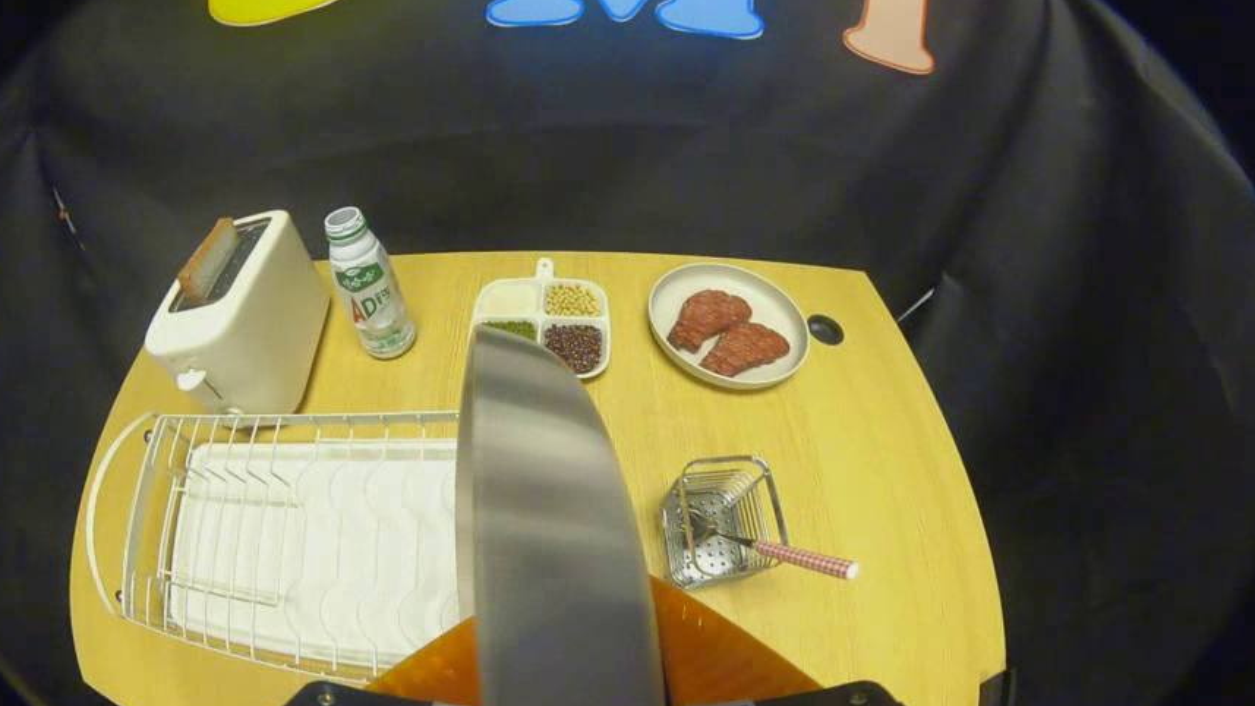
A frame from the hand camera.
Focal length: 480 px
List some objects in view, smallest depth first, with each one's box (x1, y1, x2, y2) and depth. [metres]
1. white toaster: [144, 211, 331, 415], 0.330 m
2. white dish rack: [86, 412, 460, 684], 0.356 m
3. metal wire basket: [662, 456, 788, 589], 0.388 m
4. white bottle: [325, 207, 416, 359], 0.411 m
5. brown meat piece: [701, 322, 791, 378], 0.531 m
6. white divided tray: [472, 258, 612, 379], 0.552 m
7. brown meat piece: [668, 290, 751, 352], 0.556 m
8. white round plate: [647, 262, 810, 390], 0.583 m

